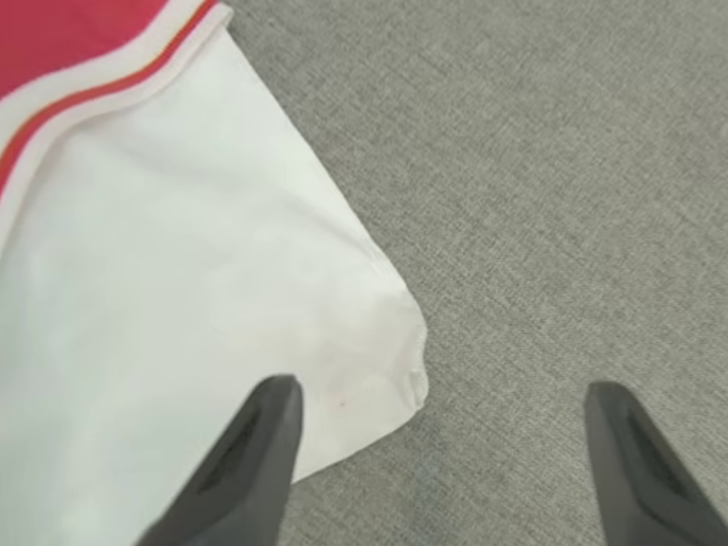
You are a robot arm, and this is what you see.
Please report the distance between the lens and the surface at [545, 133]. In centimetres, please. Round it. ~22 cm
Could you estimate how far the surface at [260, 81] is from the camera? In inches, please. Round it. ~8 in
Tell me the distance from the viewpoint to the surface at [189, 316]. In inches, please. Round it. ~7 in
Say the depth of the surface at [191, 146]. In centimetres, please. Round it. ~19 cm
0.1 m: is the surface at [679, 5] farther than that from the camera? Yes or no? Yes
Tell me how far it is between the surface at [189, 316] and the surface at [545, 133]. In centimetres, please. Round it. ~12 cm
